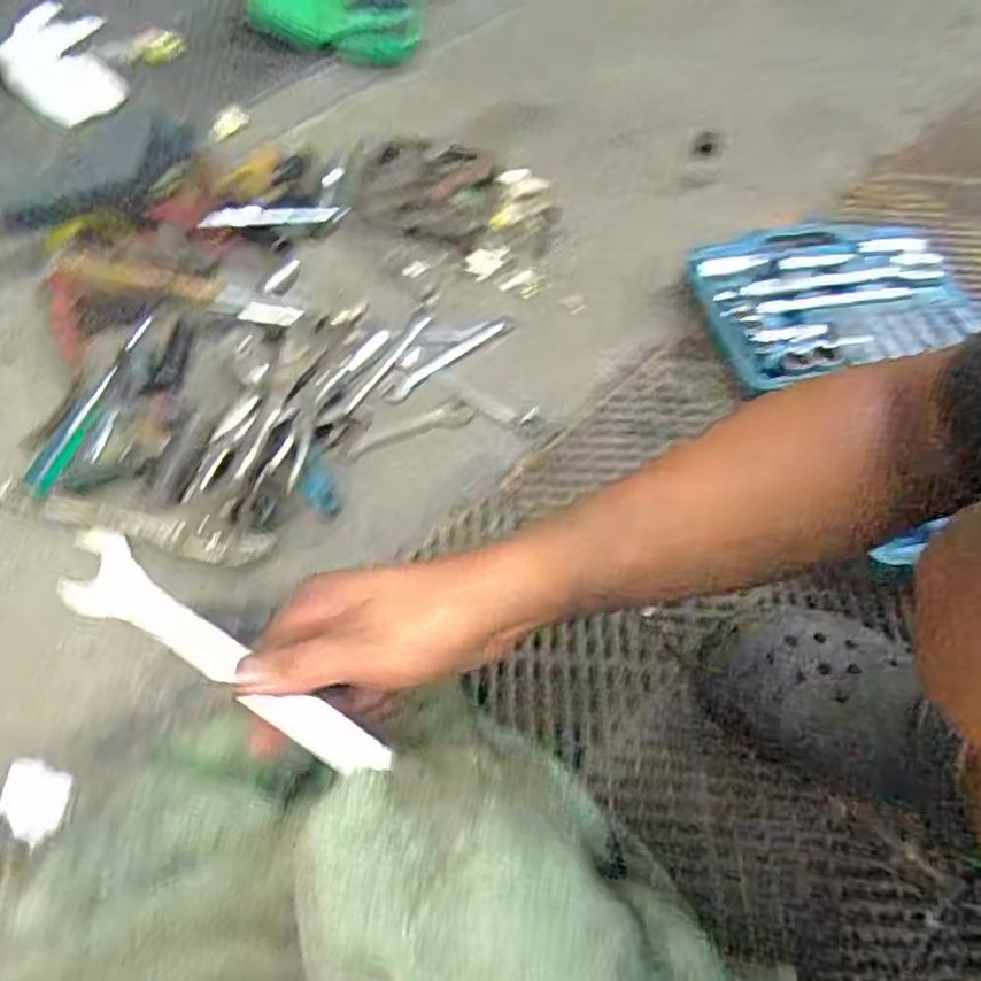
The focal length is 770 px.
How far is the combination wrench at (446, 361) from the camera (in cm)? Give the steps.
Edge pixels: (383, 401), (505, 319)
Real size across the view ≈ 13.6 cm
Size in pixels = √((505 - 383)² + (401 - 319)²) = 147 px
Depth = focal length × real size / size in pixels = 770 × 13.6 / 147 = 71.2 cm
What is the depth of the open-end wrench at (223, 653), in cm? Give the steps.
Edge pixels: (74, 581), (388, 771)
Real size across the view ≈ 16.8 cm
Size in pixels = √((388 - 74)² + (771 - 581)²) = 367 px
Depth = focal length × real size / size in pixels = 770 × 16.8 / 367 = 35.2 cm
